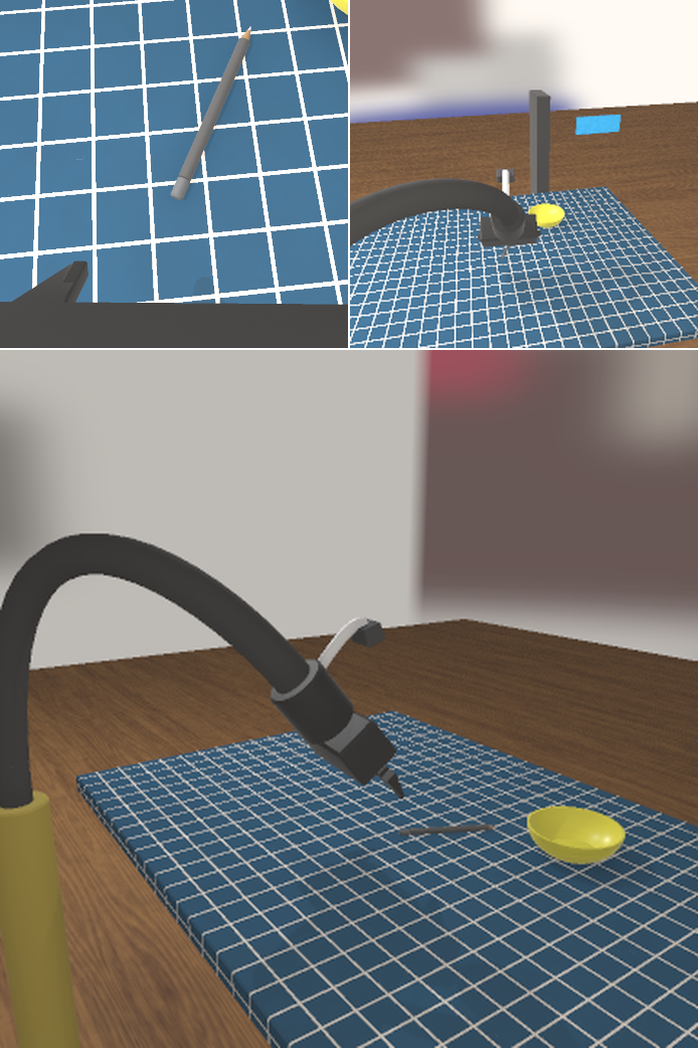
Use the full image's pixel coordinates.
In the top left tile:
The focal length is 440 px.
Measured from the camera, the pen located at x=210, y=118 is 296mm away.
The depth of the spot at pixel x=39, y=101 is 319mm.
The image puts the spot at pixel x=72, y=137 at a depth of 309mm.
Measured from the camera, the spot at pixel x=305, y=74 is 309mm away.
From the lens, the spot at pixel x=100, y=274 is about 281mm away.
